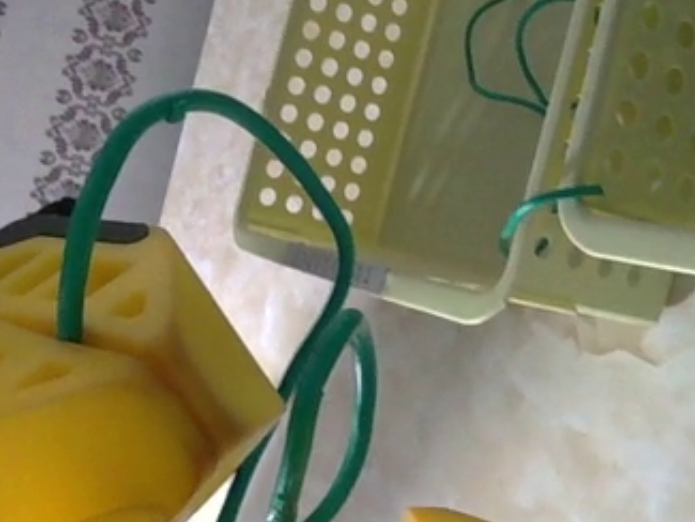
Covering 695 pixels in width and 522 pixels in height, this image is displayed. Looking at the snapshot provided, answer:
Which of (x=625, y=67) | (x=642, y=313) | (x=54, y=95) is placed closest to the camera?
(x=625, y=67)

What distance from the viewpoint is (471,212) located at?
1.313 feet

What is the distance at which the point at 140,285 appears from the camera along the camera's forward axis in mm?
104

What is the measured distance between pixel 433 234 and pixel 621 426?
14.1cm

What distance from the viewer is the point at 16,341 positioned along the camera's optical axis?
3.94 inches

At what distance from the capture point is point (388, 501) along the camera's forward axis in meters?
0.411

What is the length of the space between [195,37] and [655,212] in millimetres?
652

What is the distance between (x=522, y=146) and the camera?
1.247 feet

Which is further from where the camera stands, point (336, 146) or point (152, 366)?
point (336, 146)

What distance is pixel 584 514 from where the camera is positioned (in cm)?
31.8

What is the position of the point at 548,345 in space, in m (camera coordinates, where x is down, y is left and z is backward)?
(0.034, -0.081, -0.349)

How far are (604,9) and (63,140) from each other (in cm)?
62.6

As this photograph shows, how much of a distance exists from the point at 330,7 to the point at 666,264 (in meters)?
0.269

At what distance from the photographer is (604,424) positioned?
320 millimetres

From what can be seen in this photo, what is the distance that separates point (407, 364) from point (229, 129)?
0.317m

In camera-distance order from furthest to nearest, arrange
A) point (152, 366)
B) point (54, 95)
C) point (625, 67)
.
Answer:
1. point (54, 95)
2. point (625, 67)
3. point (152, 366)

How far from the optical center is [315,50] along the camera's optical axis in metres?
0.430

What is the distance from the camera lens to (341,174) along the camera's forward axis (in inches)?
17.52

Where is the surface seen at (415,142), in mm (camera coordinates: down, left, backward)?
(-63, -35, -447)

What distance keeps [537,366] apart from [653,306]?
0.063 meters

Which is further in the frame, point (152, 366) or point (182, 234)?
point (182, 234)

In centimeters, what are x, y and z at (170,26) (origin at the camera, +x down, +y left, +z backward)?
(-23.2, 17.6, -81.4)

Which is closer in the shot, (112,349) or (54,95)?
(112,349)
